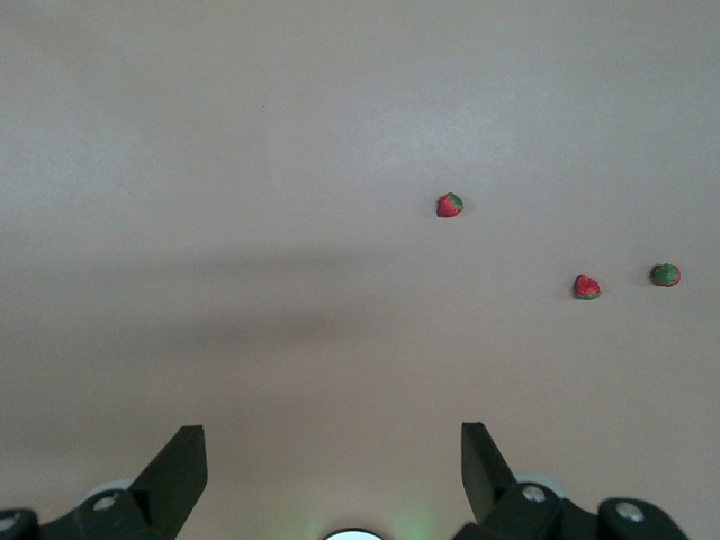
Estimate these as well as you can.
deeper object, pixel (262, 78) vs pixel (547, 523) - pixel (262, 78)
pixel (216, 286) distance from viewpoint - 65.2 cm
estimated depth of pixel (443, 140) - 60.1 cm
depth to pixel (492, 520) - 9.8 cm
